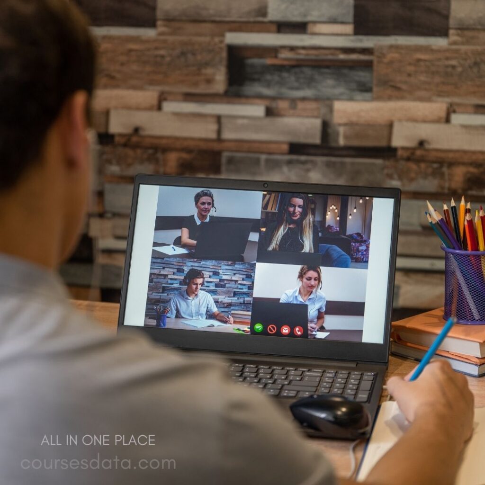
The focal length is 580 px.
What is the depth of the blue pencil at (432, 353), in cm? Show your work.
Edges: (454, 317), (411, 381)
True size parallel to the image plane: about 11.1 cm
Apparent size = sqrt((454 - 411)^2 + (381 - 317)^2) = 77 px
Depth = focal length * true size / apparent size = 580 * 11.1 / 77 = 83.6 cm
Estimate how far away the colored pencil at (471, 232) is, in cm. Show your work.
Edges: (467, 213), (473, 251)
True size parallel to the image plane: about 7.2 cm
Apparent size = sqrt((473 - 467)^2 + (251 - 213)^2) = 38 px
Depth = focal length * true size / apparent size = 580 * 7.2 / 38 = 109.9 cm
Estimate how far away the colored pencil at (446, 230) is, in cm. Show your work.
Edges: (435, 211), (459, 250)
True size parallel to the image plane: about 8.7 cm
Apparent size = sqrt((459 - 435)^2 + (250 - 211)^2) = 46 px
Depth = focal length * true size / apparent size = 580 * 8.7 / 46 = 109.7 cm
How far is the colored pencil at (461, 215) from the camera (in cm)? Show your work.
Edges: (463, 195), (461, 240)
True size parallel to the image plane: about 8.4 cm
Apparent size = sqrt((463 - 461)^2 + (240 - 195)^2) = 45 px
Depth = focal length * true size / apparent size = 580 * 8.4 / 45 = 108.3 cm
